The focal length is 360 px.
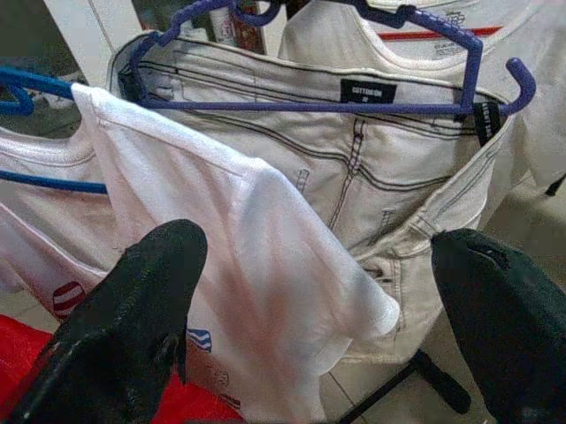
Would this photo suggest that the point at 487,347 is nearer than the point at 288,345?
Yes

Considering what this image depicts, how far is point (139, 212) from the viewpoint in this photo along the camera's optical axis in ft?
0.787

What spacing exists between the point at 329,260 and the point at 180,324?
14.8 centimetres

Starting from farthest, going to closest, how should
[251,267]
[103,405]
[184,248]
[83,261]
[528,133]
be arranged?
[528,133] > [83,261] > [251,267] > [184,248] > [103,405]

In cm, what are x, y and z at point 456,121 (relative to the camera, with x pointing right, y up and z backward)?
(11.9, 6.3, -25.1)

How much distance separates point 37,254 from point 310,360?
0.275 metres

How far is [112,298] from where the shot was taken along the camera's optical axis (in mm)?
64

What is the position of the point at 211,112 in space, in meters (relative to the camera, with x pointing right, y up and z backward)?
(-0.067, 0.088, -0.319)

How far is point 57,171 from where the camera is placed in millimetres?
249

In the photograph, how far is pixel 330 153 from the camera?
30.0 centimetres

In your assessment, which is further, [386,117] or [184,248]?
[386,117]

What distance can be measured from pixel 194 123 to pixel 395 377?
2.566ft

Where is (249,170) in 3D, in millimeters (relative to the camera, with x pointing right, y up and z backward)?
(-19, 22, -188)

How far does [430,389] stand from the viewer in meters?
0.828

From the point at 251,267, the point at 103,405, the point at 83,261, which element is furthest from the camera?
the point at 83,261

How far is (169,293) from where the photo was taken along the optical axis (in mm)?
78

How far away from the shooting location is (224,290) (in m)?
0.278

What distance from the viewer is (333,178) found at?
1.019ft

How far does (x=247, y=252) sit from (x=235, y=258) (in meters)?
0.012

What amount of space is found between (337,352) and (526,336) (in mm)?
247

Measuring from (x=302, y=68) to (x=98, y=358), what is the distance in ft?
0.807

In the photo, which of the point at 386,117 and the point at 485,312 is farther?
the point at 386,117

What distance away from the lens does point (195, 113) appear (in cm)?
32.5
